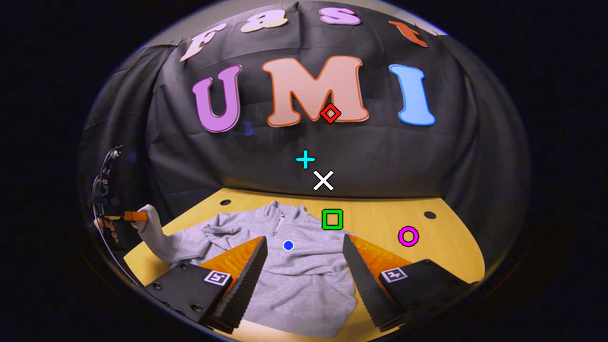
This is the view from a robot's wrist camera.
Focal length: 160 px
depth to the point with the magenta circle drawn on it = 34.5 centimeters
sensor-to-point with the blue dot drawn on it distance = 36.7 centimeters
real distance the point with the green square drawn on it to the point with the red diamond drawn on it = 41.6 centimeters
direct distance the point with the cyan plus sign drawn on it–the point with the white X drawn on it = 12.0 centimeters
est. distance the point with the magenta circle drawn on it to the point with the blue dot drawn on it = 35.9 centimeters
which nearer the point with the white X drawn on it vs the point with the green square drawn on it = the point with the green square drawn on it
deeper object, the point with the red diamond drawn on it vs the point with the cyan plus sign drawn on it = the point with the cyan plus sign drawn on it
